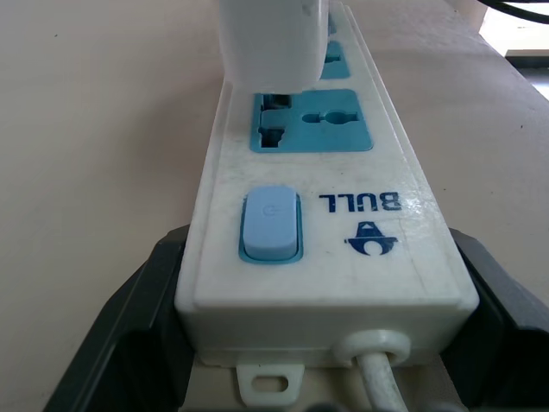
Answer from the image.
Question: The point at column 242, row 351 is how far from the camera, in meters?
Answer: 0.076

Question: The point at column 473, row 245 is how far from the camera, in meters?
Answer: 0.077

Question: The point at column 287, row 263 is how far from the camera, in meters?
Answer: 0.068

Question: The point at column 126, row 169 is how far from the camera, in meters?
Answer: 0.133

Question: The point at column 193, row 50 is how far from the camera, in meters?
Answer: 0.208

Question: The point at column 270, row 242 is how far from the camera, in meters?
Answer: 0.068

